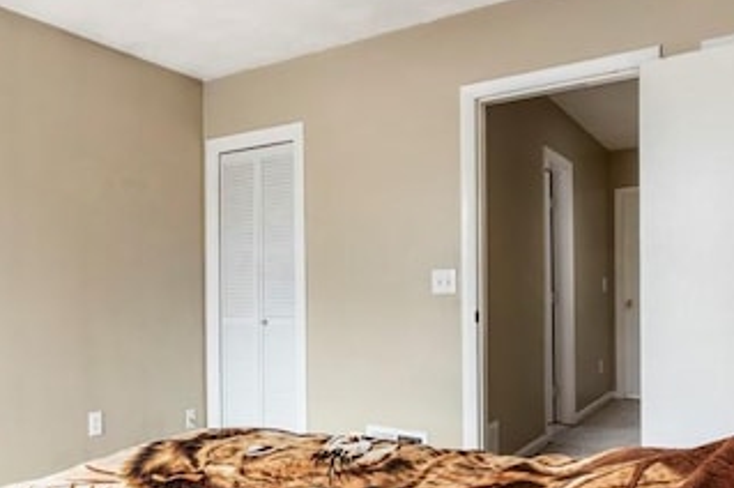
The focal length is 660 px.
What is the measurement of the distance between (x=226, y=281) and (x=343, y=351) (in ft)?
3.14

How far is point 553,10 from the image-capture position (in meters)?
3.28

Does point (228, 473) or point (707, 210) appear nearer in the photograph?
point (228, 473)

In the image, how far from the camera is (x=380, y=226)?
365cm

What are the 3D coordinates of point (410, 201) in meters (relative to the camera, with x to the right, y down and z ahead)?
(0.20, -0.21, 3.59)

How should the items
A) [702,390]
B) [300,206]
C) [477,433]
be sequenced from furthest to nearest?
[300,206] → [477,433] → [702,390]

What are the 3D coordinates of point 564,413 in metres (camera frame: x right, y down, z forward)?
(1.50, 1.34, 5.33)

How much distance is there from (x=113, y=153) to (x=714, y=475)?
3.24 meters

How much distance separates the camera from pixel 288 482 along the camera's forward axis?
1.54m

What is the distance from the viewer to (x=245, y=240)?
4082 mm

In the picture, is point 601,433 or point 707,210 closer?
point 707,210

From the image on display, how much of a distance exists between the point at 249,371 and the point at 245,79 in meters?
1.80

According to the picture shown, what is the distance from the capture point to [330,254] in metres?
3.77

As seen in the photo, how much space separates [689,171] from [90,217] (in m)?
2.79

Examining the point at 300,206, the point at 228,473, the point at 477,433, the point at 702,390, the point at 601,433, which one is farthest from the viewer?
the point at 601,433

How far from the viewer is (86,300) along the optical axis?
3343 mm

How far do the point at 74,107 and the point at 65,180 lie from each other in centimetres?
40

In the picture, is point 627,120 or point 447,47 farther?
point 627,120

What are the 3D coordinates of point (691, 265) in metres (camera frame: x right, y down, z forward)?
(1.25, 0.10, 2.83)

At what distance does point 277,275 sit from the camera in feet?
13.0

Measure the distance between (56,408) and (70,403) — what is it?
86 mm

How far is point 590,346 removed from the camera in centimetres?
608

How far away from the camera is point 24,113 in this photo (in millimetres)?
3119
